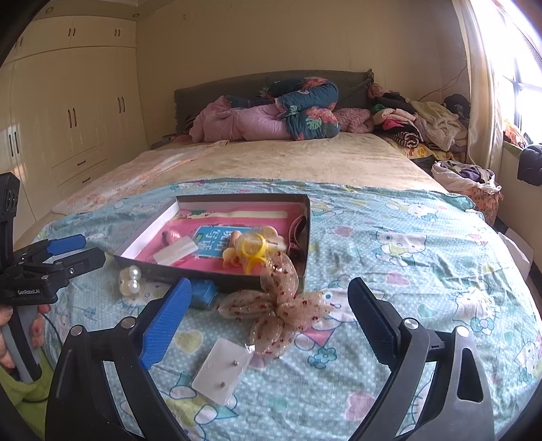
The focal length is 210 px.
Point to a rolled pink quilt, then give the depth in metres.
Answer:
(244, 125), 1.231 metres

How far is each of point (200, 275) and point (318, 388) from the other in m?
0.183

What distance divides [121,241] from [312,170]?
58.0 cm

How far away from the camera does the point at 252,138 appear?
1.263 metres

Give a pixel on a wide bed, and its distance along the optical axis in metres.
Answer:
(271, 163), 0.734 metres

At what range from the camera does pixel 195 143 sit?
1554 mm

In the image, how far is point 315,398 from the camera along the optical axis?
132 mm

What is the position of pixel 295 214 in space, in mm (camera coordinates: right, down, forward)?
(47, -11, 410)

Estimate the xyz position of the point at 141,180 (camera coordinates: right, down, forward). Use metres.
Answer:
(-0.543, -0.170, 0.749)

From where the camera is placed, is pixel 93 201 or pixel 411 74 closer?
pixel 93 201

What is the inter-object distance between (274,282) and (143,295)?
19.3 cm

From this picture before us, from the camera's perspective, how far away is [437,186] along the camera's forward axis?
51.5 centimetres

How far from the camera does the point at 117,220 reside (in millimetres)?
451

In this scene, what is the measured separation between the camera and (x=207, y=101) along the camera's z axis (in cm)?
192.7

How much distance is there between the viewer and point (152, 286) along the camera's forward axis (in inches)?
10.16

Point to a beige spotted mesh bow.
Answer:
[278, 306]

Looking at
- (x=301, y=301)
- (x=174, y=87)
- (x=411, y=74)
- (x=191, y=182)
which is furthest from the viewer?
(x=174, y=87)

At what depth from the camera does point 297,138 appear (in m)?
1.173

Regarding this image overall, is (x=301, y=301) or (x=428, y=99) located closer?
(x=301, y=301)

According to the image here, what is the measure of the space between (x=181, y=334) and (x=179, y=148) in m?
1.559
